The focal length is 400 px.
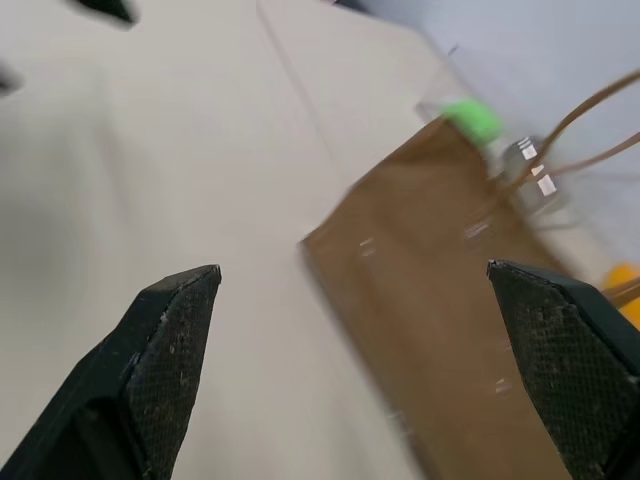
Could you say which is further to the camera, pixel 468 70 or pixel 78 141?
pixel 468 70

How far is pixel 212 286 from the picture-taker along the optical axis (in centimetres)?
9.7

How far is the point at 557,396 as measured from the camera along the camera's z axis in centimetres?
7.4

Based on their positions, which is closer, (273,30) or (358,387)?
(358,387)

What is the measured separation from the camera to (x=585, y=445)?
66 millimetres

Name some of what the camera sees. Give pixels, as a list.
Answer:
- bag [439,289]

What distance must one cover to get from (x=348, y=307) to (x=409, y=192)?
0.282 feet

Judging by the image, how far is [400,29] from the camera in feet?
2.634

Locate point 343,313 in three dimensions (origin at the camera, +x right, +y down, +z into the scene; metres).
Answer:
(0.018, 0.051, 0.270)

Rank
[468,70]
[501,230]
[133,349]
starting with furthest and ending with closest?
[468,70] → [501,230] → [133,349]

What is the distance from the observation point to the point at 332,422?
0.228m

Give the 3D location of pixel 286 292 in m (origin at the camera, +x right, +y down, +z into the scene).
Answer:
(-0.021, 0.037, 0.272)

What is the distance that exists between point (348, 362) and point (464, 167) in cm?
14.2

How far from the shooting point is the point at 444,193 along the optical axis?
23.6 cm

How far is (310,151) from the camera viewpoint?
383 millimetres

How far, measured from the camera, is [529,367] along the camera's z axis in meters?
0.083

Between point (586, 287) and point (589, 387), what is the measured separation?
0.019 meters

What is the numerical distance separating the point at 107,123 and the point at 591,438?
321 millimetres
